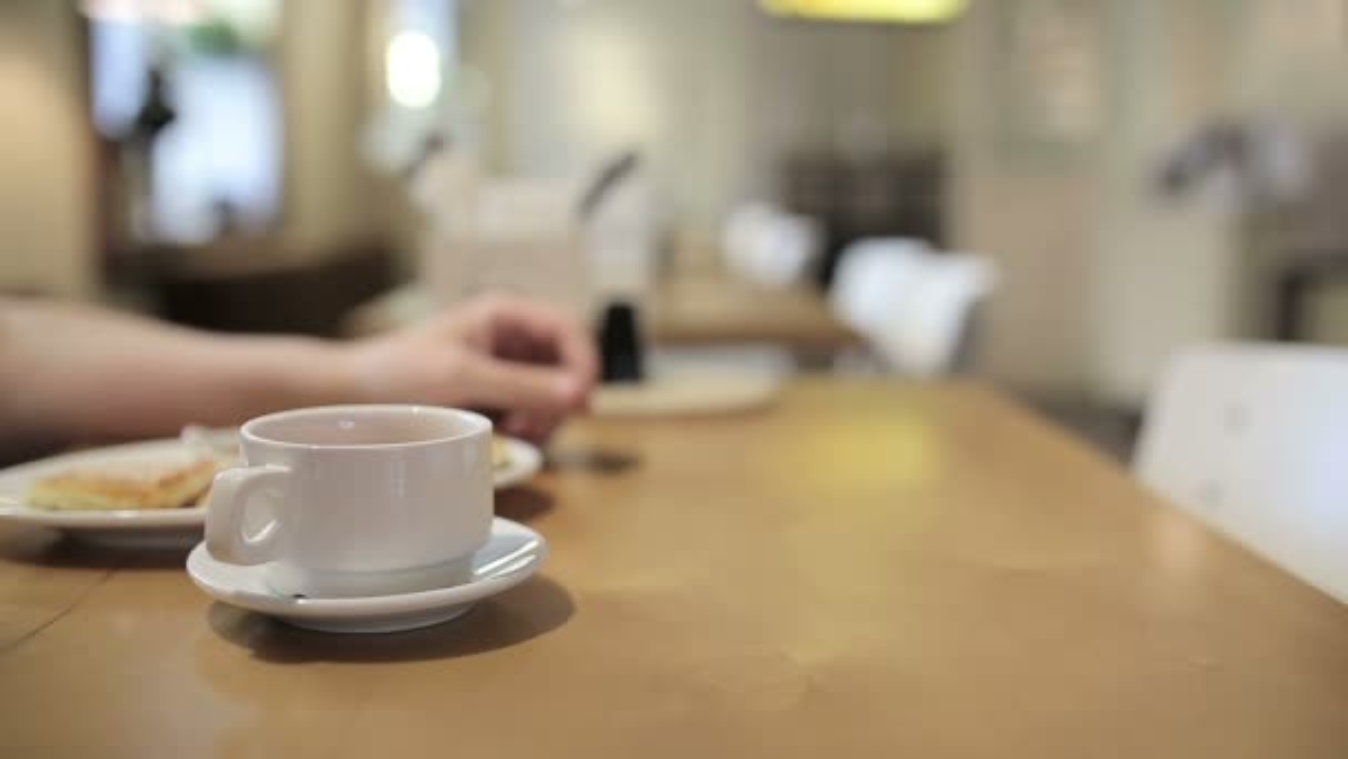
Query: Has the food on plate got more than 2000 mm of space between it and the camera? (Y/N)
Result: N
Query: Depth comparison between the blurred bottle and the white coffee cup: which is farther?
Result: the blurred bottle
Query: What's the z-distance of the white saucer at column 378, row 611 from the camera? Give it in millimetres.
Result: approx. 794 mm
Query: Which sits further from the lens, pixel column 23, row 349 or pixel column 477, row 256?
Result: pixel column 477, row 256
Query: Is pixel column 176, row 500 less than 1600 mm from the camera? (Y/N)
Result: Y
